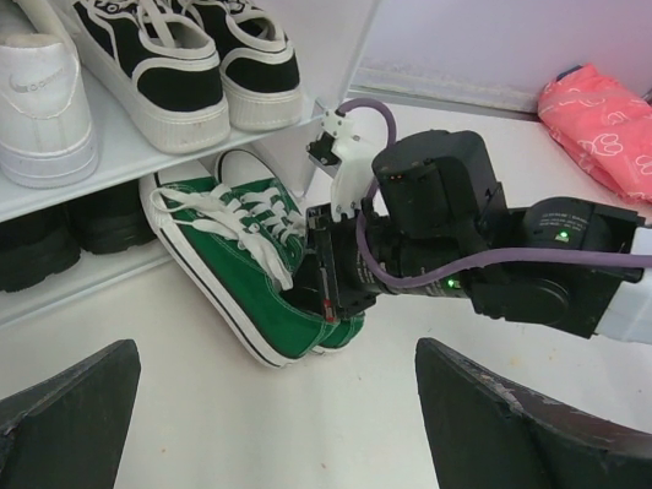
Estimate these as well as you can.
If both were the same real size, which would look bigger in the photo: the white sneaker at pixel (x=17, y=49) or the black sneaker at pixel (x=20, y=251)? The white sneaker
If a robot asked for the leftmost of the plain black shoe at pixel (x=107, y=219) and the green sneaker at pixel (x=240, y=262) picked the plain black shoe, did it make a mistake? No
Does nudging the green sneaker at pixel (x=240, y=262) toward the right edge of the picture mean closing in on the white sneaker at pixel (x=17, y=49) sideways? No
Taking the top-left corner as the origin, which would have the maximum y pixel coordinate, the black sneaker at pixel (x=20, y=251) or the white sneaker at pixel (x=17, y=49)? The black sneaker
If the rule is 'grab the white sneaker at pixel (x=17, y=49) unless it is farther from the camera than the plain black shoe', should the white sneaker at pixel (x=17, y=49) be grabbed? Yes
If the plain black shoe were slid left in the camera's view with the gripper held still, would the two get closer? No
